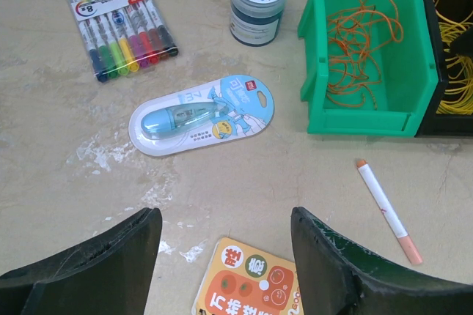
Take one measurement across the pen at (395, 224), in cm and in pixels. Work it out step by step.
Physical size ≈ 12.5 cm
Edge pixels: (359, 160), (418, 264)
Size in pixels = √((418 − 359)² + (264 − 160)²) = 120 px
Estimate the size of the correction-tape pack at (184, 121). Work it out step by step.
Physical size ≈ 16.9 cm
Edge pixels: (130, 137), (271, 96)
Size in pixels = √((271 − 130)² + (137 − 96)²) = 147 px
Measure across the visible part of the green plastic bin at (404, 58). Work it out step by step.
Physical size ≈ 13.2 cm
Edge pixels: (306, 59), (433, 59)
Size in pixels = 433 − 306 = 127 px
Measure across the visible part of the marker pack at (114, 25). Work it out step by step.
Physical size ≈ 9.6 cm
Edge pixels: (82, 37), (158, 10)
Size in pixels = √((158 − 82)² + (37 − 10)²) = 81 px
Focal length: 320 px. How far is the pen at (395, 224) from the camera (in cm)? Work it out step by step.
Depth = focal length × physical size ÷ size in pixels = 320 × 12.5 ÷ 120 = 33.3 cm
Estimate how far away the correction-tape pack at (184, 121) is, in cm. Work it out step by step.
Depth = focal length × physical size ÷ size in pixels = 320 × 16.9 ÷ 147 = 36.8 cm
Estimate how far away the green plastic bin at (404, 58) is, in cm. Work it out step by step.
Depth = focal length × physical size ÷ size in pixels = 320 × 13.2 ÷ 127 = 33.3 cm
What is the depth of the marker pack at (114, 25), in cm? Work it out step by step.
Depth = focal length × physical size ÷ size in pixels = 320 × 9.6 ÷ 81 = 37.9 cm
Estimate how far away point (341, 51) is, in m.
0.397
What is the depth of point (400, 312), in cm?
5.0
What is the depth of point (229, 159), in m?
0.354
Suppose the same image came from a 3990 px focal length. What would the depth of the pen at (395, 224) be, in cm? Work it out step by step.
Depth = focal length × physical size ÷ size in pixels = 3990 × 12.5 ÷ 120 = 415.6 cm
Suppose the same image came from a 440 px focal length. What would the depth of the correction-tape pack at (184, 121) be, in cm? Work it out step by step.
Depth = focal length × physical size ÷ size in pixels = 440 × 16.9 ÷ 147 = 50.6 cm
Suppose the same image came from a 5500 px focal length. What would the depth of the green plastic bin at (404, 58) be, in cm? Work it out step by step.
Depth = focal length × physical size ÷ size in pixels = 5500 × 13.2 ÷ 127 = 571.7 cm
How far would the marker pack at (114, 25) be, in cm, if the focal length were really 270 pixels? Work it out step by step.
Depth = focal length × physical size ÷ size in pixels = 270 × 9.6 ÷ 81 = 32.0 cm
